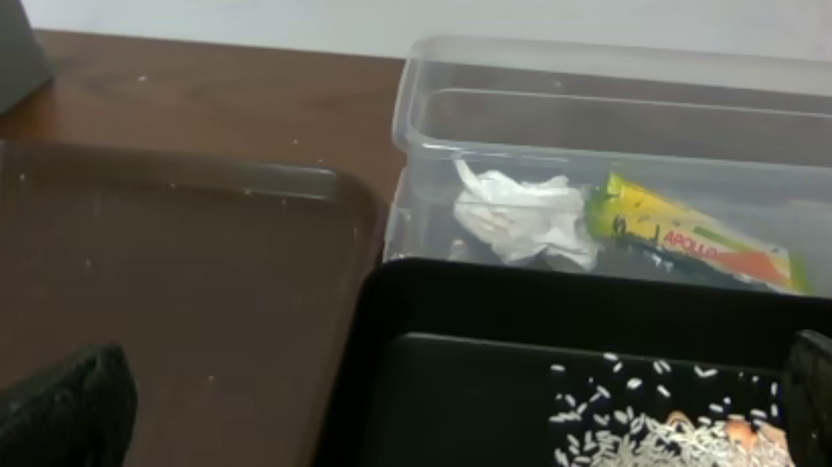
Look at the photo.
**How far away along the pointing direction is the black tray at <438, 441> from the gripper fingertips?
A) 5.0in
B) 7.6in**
A) 5.0in

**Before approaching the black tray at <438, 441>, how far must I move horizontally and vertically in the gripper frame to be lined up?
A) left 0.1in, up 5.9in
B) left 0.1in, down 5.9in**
B) left 0.1in, down 5.9in

